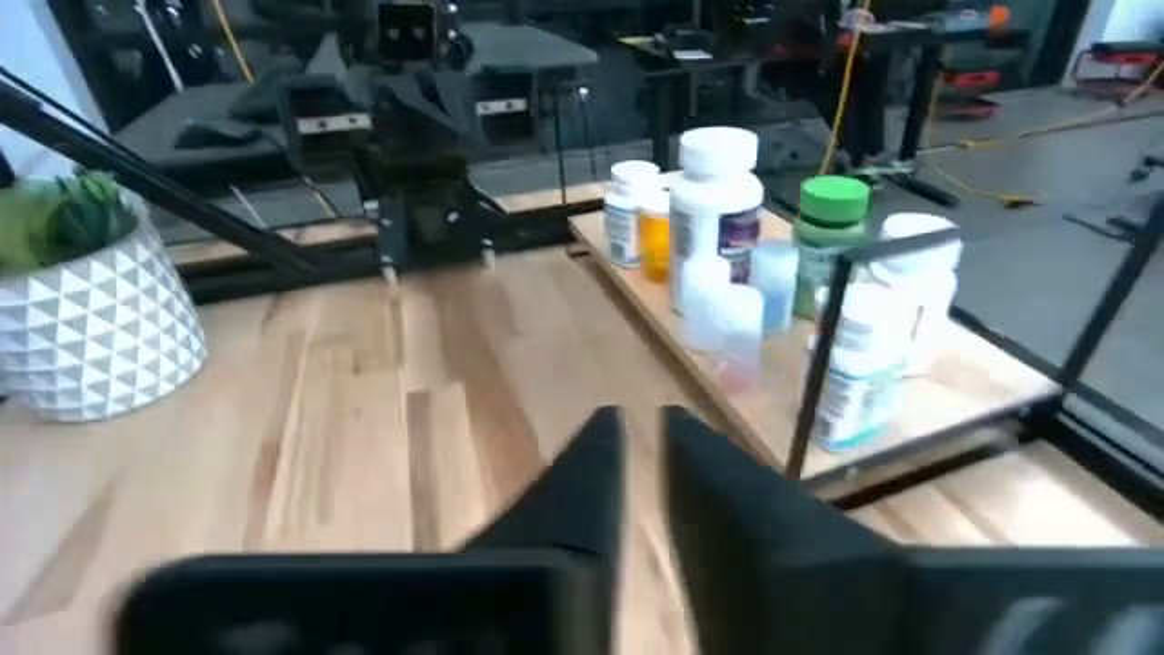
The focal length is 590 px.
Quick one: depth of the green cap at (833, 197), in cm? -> Roughly 38.4 centimeters.
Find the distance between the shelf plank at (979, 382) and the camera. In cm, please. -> Maybe 36.5 centimeters.
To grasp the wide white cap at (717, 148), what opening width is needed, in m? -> It's about 0.051 meters across.
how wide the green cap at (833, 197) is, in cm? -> The green cap at (833, 197): about 4.3 centimeters.
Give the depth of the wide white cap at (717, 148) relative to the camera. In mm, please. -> Roughly 380 millimeters from the viewpoint.
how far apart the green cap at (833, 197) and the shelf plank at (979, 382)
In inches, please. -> 5.8 inches
